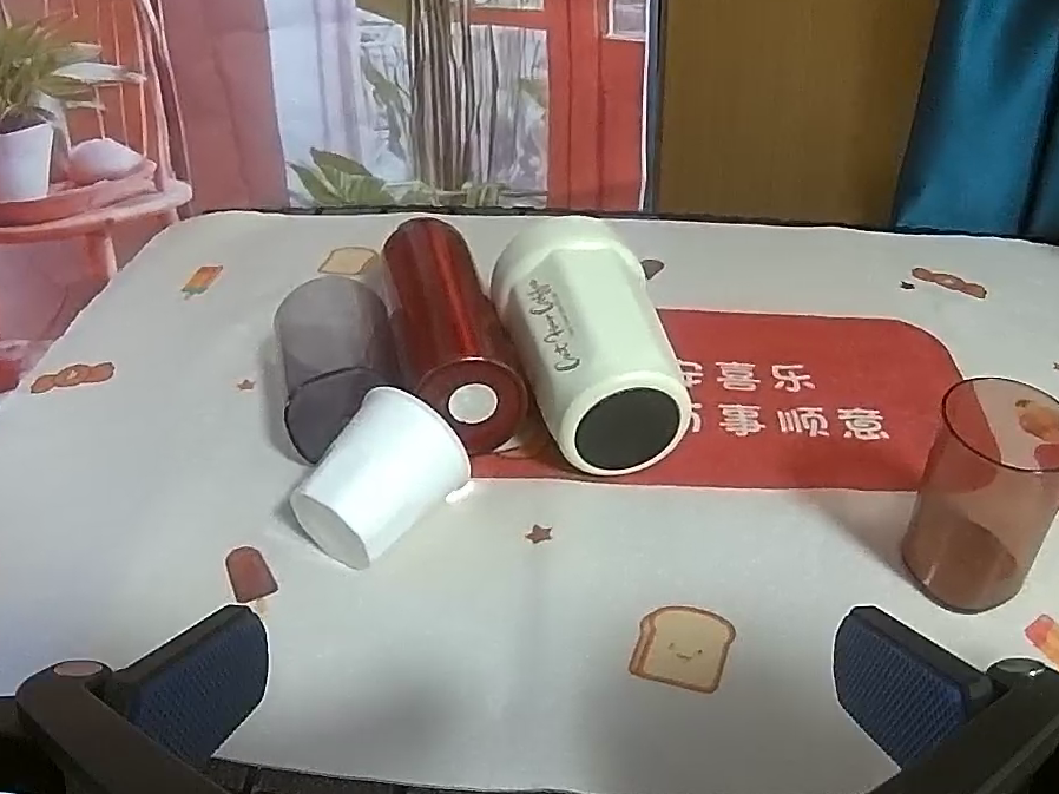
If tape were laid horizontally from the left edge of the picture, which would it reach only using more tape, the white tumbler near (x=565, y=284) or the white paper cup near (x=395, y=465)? the white tumbler
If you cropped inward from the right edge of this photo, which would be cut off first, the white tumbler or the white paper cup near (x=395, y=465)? the white tumbler
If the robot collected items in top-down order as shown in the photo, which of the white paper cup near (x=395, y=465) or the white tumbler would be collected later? the white paper cup
